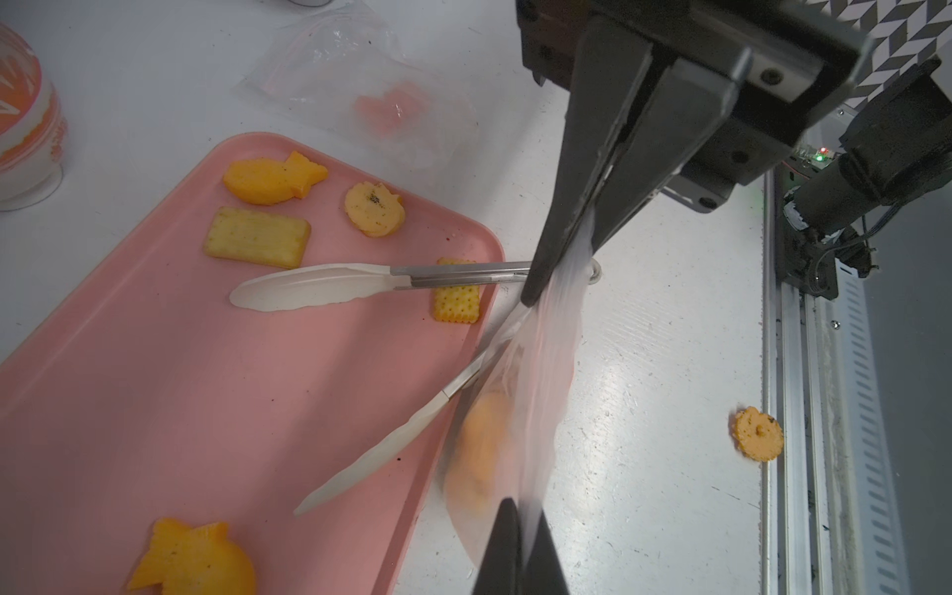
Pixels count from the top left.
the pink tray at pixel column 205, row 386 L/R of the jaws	left
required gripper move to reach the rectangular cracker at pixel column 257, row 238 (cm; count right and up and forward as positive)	-17.0, 3.1, 16.5
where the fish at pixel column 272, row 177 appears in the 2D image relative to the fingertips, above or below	above
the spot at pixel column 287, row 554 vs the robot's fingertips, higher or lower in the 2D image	lower
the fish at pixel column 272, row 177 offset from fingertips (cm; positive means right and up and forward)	-16.8, 6.5, 19.6
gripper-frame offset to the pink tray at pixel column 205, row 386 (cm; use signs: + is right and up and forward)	-17.8, -3.4, 9.8
